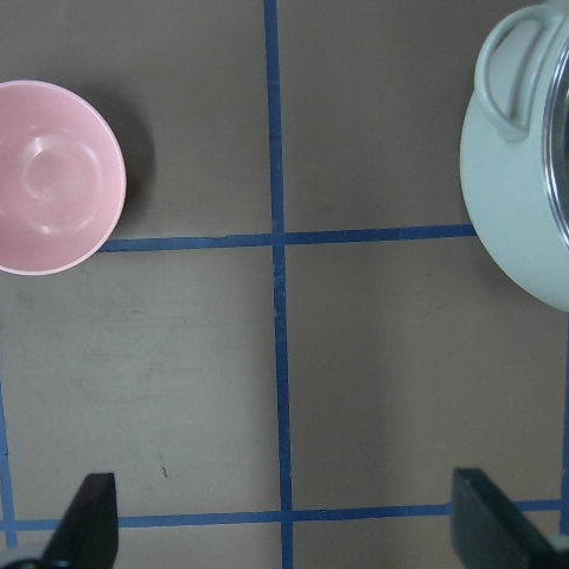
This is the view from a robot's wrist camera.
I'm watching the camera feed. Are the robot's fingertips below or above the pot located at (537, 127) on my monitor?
Below.

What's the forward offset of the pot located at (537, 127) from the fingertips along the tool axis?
~6.1 in.

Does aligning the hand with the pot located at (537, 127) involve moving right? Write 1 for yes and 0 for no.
1

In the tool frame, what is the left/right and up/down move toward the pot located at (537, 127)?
Right 6.1 in / up 5.1 in.

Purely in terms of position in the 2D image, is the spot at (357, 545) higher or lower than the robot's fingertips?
Lower.

